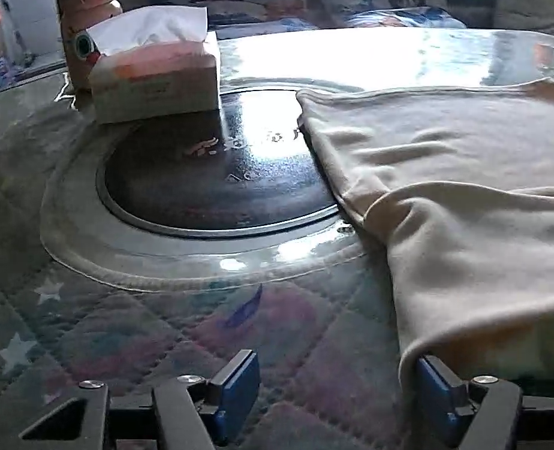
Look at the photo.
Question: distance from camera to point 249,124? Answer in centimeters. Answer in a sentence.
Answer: Measured from the camera, point 249,124 is 37.5 centimeters away.

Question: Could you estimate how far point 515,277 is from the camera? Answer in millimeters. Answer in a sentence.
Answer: The camera is separated from point 515,277 by 178 millimeters.

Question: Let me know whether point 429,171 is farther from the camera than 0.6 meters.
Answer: no

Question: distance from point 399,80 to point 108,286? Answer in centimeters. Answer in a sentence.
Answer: In the real scene, point 399,80 and point 108,286 are separated by 35.0 centimeters, point to point.

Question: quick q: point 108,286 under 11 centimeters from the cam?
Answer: no

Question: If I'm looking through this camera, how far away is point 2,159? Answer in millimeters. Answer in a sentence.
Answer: The z-distance from the camera to point 2,159 is 376 millimeters.

